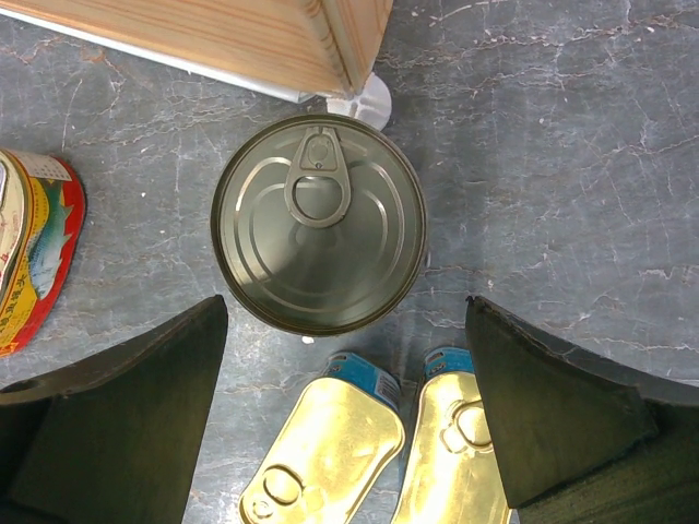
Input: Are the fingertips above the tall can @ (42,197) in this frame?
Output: No.
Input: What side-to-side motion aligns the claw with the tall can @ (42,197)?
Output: Left 17.0 centimeters.
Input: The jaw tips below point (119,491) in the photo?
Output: No.
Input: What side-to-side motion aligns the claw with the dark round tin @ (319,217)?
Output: Left 0.8 centimeters.
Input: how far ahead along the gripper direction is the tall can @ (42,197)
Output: 9.7 centimeters.
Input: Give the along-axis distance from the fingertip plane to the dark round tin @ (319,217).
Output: 2.1 centimeters.
